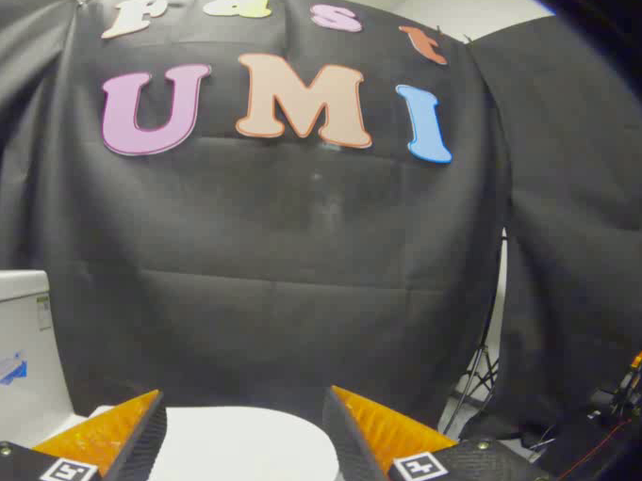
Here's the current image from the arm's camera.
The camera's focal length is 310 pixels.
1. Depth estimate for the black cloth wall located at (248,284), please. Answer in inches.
27.5
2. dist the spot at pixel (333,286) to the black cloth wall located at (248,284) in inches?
8.0
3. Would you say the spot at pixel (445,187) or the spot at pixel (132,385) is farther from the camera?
spot at pixel (445,187)
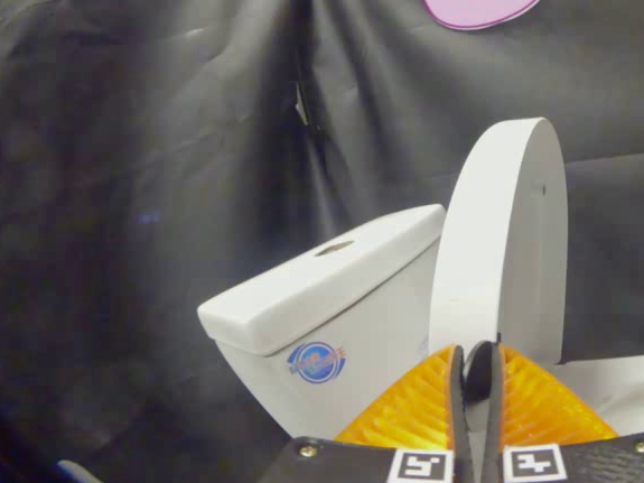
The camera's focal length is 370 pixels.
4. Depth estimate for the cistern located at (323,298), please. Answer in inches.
11.7
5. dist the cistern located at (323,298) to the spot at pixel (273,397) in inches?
4.5
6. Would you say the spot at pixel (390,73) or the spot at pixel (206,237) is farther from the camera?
spot at pixel (390,73)
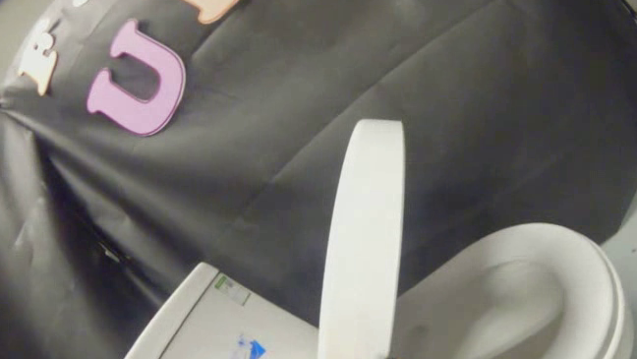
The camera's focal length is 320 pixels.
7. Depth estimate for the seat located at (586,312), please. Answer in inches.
8.1
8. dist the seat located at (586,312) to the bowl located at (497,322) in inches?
7.7
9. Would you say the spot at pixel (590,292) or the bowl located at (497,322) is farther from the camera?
bowl located at (497,322)
